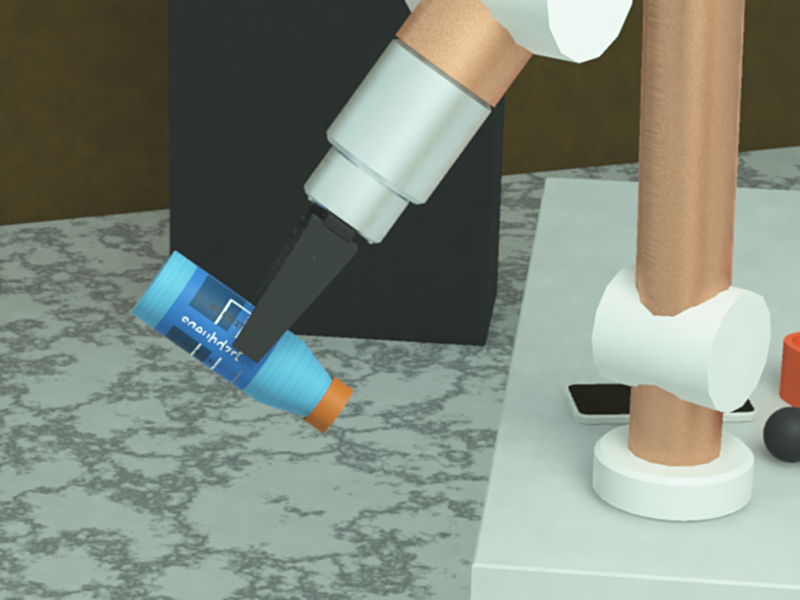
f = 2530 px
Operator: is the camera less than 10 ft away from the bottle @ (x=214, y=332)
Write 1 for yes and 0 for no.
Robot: 1
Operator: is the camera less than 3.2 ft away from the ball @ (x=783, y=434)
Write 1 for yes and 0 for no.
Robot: 0
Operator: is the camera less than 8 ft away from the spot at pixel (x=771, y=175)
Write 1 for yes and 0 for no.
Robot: 0
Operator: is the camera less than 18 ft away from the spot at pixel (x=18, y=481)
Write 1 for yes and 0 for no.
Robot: 1
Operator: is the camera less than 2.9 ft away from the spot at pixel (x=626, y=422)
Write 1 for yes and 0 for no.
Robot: 0
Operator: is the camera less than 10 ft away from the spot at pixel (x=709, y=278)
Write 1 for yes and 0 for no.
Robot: 1
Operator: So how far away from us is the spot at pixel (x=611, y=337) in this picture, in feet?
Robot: About 5.9 ft.
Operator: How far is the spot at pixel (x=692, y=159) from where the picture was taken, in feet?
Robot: About 5.7 ft.
